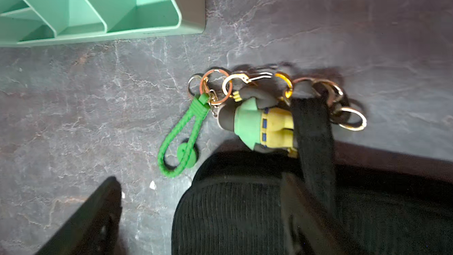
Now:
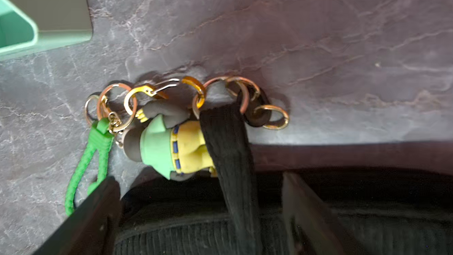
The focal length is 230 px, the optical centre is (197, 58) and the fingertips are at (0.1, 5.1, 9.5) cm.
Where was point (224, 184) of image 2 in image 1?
[304, 158]
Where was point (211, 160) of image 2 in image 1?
[293, 140]
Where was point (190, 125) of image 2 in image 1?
[278, 110]
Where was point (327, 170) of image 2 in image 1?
[398, 175]
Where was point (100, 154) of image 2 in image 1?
[195, 121]
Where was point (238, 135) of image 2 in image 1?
[324, 121]
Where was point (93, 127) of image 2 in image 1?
[195, 98]
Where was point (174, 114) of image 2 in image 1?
[266, 98]
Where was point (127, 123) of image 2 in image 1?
[222, 100]
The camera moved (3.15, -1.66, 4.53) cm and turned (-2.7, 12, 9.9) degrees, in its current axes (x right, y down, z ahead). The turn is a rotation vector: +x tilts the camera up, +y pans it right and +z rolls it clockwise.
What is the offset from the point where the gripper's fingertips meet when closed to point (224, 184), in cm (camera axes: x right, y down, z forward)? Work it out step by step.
In image 1: (304, 158)
Lens distortion: small
Without the rotation = (304, 158) rotated by (2.7, -12, -9.9) degrees = (262, 124)
Parallax in y = 124 − 184 = -60 px
Pixels from centre = 124 − 58 = 66 px
Depth = (focal length × move down − pixels from centre × move ahead) ÷ parallax = (230 × (-1.66) − 66 × 4.53) ÷ (-60) = (-381.8 − 298.98) ÷ (-60) = -680.78 ÷ (-60) = 11.3 cm
Right of the camera ≈ 1.3 cm
Down from the camera ≈ 5.8 cm
Offset = (right, down, depth) − fingertips = (1.3, 5.8, 11.3) − (0.1, 5.1, 9.5) = (1.2, 0.7, 1.8) cm
Would closing now pinch that exact spot? maybe
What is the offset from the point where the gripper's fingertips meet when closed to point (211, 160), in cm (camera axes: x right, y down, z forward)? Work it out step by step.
In image 1: (293, 140)
Lens distortion: small
Without the rotation = (293, 140) rotated by (2.7, -12, -9.9) degrees = (250, 111)
Parallax in y = 111 − 160 = -49 px
Pixels from centre = 111 − 58 = 53 px
Depth = (focal length × move down − pixels from centre × move ahead) ÷ parallax = (230 × (-1.66) − 53 × 4.53) ÷ (-49) = (-381.8 − 240.09) ÷ (-49) = -621.89 ÷ (-49) = 12.7 cm
Right of the camera ≈ 0.8 cm
Down from the camera ≈ 5.2 cm
Offset = (right, down, depth) − fingertips = (0.8, 5.2, 12.7) − (0.1, 5.1, 9.5) = (0.7, 0.1, 3.2) cm
Would closing now pinch that exact spot? no
